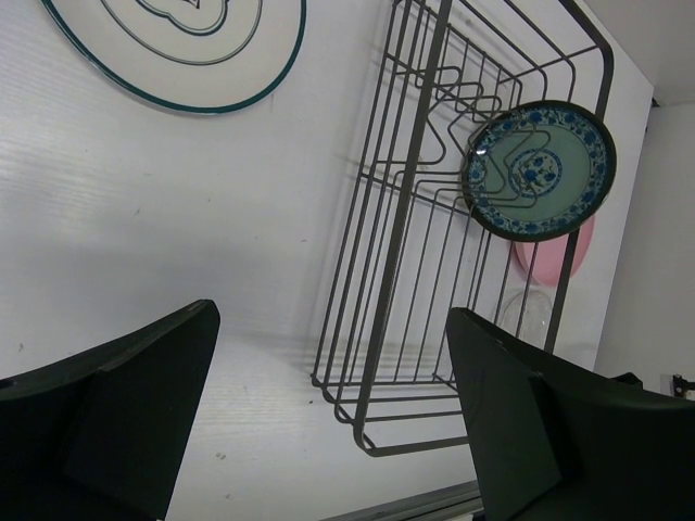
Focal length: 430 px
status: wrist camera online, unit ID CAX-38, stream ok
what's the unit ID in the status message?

CAX-38

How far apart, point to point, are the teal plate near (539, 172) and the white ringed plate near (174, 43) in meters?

0.36

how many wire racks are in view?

There is one wire rack.

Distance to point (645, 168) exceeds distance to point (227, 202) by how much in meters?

0.51

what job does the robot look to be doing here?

It looks like it's handling dishes around a wire drying rack.

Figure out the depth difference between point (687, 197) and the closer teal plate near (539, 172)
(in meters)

0.33

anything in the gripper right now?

No, it's open and empty.

